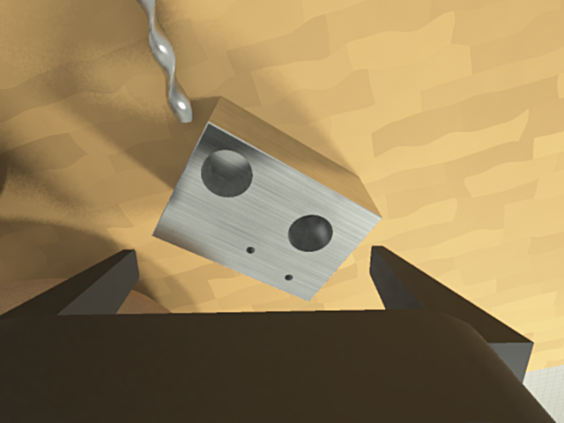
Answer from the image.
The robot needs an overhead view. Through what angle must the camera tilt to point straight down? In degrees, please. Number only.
31
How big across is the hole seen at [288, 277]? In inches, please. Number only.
0.2
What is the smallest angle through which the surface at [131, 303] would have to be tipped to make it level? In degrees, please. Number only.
59
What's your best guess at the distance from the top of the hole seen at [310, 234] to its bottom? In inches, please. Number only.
1.3
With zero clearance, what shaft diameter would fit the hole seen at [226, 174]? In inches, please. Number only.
0.9
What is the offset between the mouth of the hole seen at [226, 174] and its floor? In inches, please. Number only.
0.8
